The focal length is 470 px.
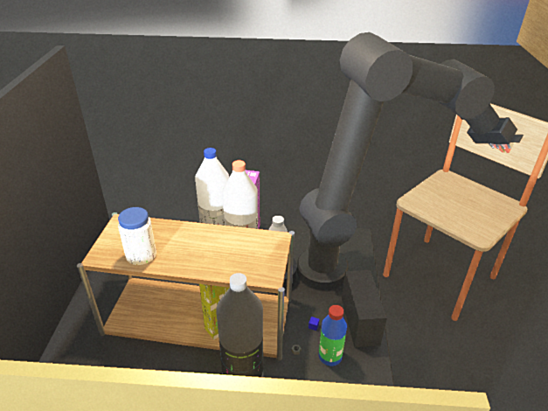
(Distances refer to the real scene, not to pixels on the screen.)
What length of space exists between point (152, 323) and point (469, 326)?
62.63 inches

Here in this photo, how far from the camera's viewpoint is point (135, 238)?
937 millimetres

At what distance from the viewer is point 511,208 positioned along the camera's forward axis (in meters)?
2.12

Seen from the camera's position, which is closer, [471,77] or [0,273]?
[0,273]

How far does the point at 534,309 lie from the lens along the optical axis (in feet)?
7.38

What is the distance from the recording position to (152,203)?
9.439 feet

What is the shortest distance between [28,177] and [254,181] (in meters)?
0.55

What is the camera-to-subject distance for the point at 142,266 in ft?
3.23

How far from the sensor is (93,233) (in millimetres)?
1385

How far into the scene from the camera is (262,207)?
285.4 centimetres

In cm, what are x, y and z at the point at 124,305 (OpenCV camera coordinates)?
(-37.3, 24.9, 117.7)

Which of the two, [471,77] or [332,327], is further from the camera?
[471,77]

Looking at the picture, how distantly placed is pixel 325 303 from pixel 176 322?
37.4 centimetres

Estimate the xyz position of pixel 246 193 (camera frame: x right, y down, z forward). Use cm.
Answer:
(-6.9, -2.9, 116.3)

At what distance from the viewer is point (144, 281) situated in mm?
1244

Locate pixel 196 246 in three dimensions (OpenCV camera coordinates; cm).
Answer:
(-17.1, 8.9, 103.7)

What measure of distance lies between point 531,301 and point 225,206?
1804 millimetres

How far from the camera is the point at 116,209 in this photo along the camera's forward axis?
282.5 cm

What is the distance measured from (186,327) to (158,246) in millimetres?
225

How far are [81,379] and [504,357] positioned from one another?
1948mm
